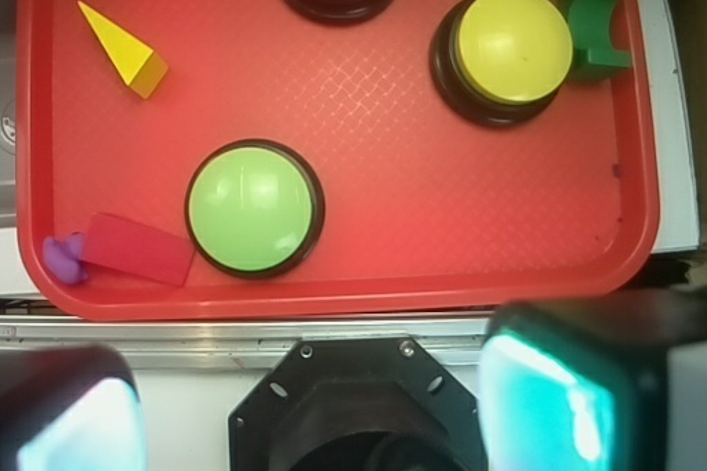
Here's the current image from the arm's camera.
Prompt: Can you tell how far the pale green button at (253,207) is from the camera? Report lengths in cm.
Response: 25.7 centimeters

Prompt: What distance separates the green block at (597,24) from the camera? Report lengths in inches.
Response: 10.9 inches

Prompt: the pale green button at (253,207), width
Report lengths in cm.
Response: 7.9 centimeters

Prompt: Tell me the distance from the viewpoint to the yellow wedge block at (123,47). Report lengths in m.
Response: 0.263 meters

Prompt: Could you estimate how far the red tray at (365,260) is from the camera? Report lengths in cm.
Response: 28.8 centimeters

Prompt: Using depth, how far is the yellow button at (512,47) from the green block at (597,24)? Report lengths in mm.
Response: 71 millimeters

